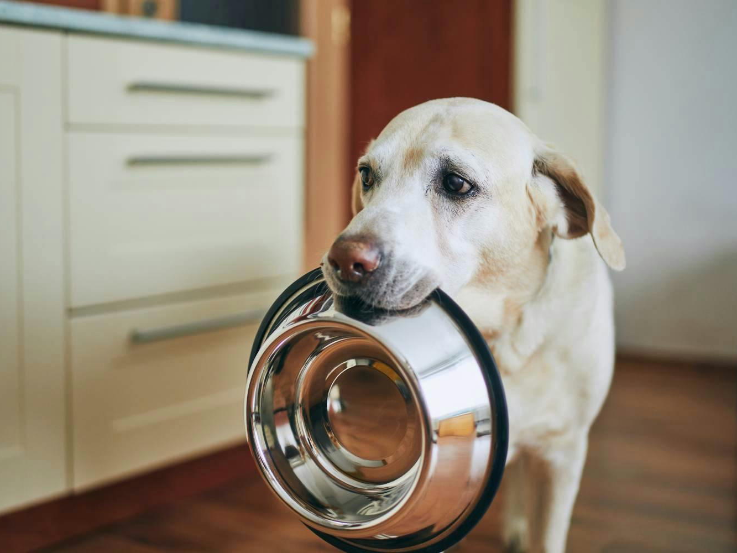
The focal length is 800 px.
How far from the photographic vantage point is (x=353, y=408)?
1.06m

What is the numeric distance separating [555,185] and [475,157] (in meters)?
0.15

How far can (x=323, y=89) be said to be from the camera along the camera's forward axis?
227cm

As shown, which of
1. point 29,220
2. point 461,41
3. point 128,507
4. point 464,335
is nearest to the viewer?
point 464,335

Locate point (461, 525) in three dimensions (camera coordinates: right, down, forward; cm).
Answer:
(11, 28, 91)

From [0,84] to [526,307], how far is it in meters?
0.94

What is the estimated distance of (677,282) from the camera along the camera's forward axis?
3.09 meters

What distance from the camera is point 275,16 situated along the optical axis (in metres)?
2.42

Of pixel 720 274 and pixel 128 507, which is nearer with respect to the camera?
pixel 128 507

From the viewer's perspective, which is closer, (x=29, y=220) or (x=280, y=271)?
(x=29, y=220)

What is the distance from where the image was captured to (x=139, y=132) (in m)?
1.57

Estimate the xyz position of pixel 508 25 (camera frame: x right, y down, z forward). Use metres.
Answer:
(0.50, -0.89, 2.83)

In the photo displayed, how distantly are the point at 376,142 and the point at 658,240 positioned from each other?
229cm

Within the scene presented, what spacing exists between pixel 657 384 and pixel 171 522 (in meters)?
1.80

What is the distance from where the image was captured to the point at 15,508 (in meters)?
1.44

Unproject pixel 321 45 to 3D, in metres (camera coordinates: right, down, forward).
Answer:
(-0.14, -0.71, 2.45)

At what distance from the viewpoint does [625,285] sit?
3.17 metres

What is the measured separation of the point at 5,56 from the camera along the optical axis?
4.39 ft

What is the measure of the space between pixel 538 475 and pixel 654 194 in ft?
7.01

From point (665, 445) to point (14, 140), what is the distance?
1760 millimetres

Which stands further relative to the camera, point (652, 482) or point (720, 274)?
point (720, 274)

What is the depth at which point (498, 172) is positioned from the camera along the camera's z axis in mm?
1035

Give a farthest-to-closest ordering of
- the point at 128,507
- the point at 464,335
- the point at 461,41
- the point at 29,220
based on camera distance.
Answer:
the point at 461,41 → the point at 128,507 → the point at 29,220 → the point at 464,335
